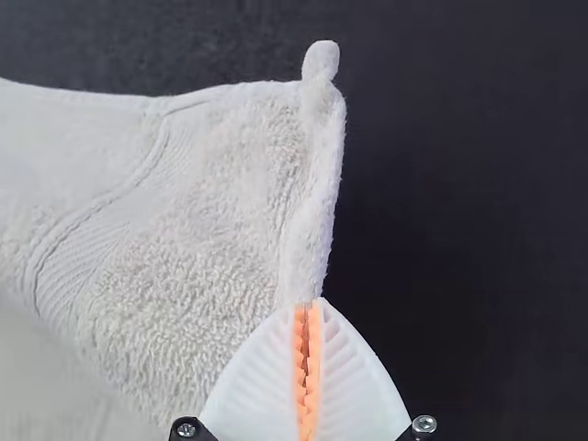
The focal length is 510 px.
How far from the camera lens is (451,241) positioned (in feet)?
0.599

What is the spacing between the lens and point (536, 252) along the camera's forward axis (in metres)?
0.173

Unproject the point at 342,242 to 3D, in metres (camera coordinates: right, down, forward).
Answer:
(0.016, 0.004, 0.193)

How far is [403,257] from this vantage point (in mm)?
185

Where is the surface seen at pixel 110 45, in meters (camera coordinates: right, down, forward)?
(-0.115, -0.112, 0.266)

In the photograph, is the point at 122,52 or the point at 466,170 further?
the point at 122,52

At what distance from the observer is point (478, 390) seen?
0.537 feet

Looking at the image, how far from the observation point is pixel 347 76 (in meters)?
0.214

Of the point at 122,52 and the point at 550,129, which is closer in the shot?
the point at 550,129

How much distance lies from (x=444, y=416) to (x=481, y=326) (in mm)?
36

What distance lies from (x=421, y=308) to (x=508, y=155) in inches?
2.80

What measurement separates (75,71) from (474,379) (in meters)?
0.271

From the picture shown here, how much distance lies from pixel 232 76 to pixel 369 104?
0.069 meters

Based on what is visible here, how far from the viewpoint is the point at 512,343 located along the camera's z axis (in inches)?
6.51

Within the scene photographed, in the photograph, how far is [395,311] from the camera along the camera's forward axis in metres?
0.180

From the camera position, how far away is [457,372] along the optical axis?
0.168m
